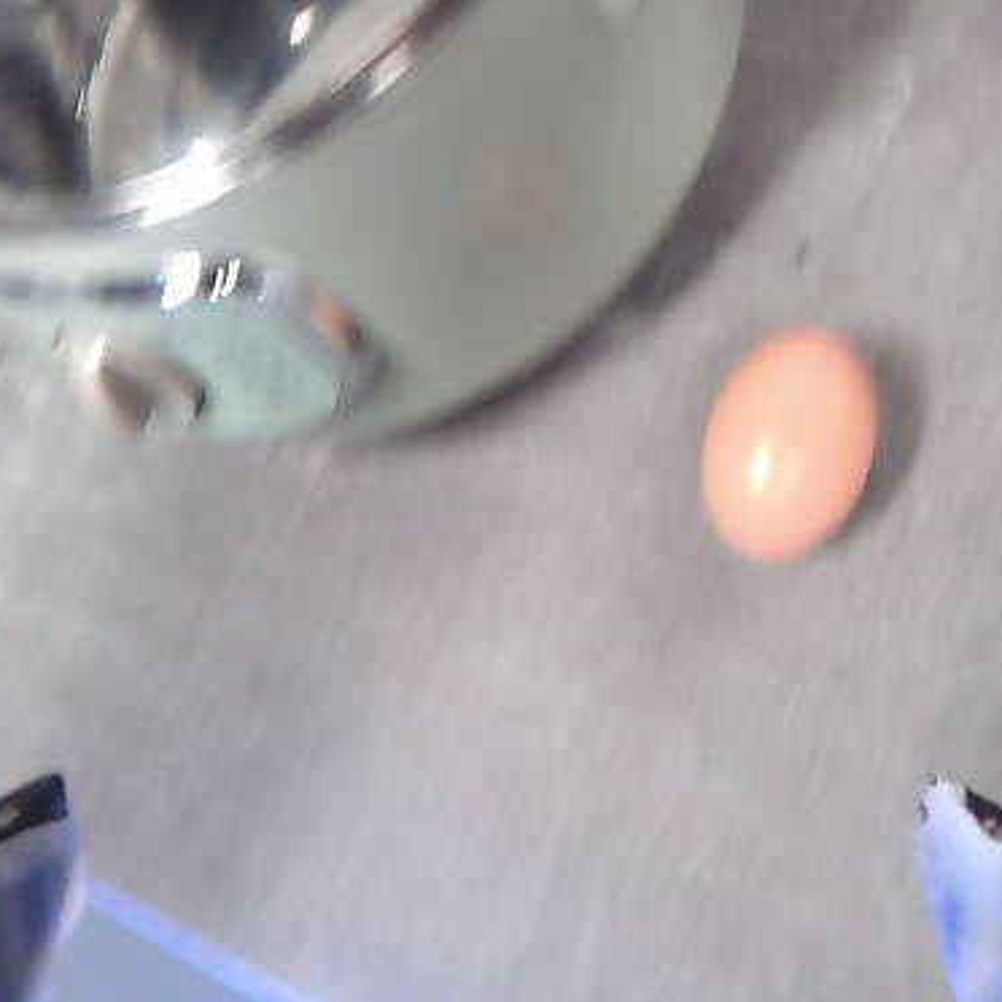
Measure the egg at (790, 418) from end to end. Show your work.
Physical span ≈ 5.8 cm
Edge pixels: (790, 335), (790, 556)
Span in pixels = 556 − 335 = 221 px
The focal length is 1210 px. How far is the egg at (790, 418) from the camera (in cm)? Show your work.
Depth = focal length × physical span / span in pixels = 1210 × 5.8 / 221 = 31.8 cm
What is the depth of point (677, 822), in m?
0.33
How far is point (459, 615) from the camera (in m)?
0.37
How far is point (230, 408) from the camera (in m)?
0.33
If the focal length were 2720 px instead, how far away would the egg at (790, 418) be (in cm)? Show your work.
Depth = focal length × physical span / span in pixels = 2720 × 5.8 / 221 = 71.4 cm
